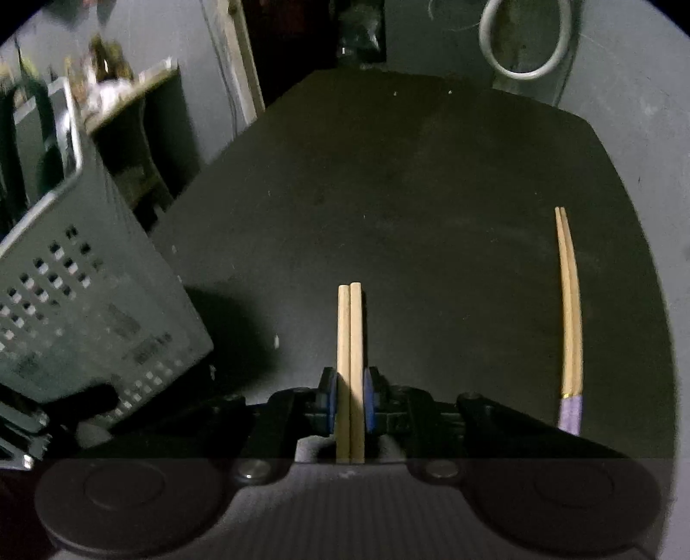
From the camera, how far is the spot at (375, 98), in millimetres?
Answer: 379 millimetres
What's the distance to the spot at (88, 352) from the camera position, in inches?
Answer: 4.6 inches
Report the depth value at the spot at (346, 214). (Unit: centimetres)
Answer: 25.0 centimetres
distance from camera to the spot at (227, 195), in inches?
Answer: 11.1 inches
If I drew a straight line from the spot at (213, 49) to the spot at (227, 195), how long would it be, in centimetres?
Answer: 77.9 centimetres
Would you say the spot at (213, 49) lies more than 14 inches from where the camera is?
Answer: yes
